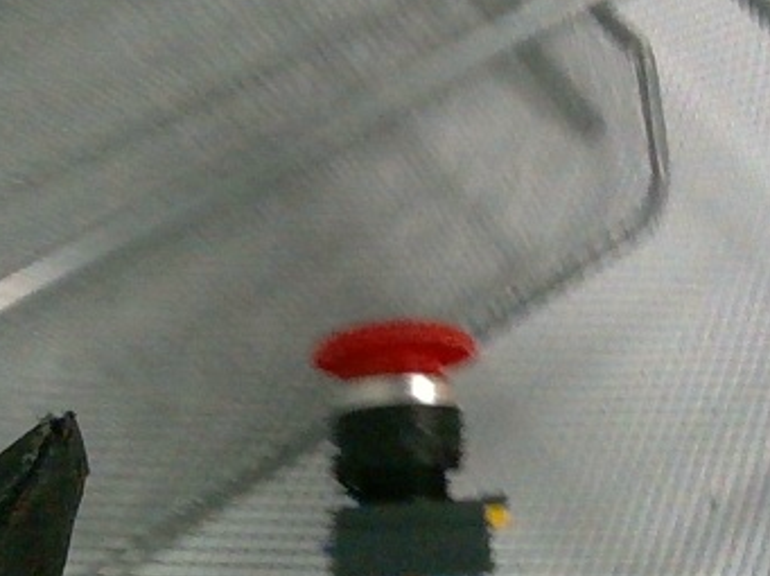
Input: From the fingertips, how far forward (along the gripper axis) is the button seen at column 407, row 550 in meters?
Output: 0.044
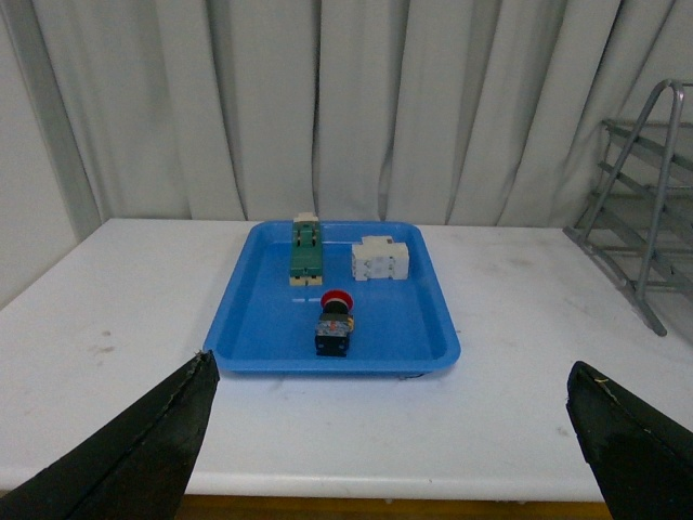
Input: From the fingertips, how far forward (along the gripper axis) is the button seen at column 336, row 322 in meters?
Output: 0.301
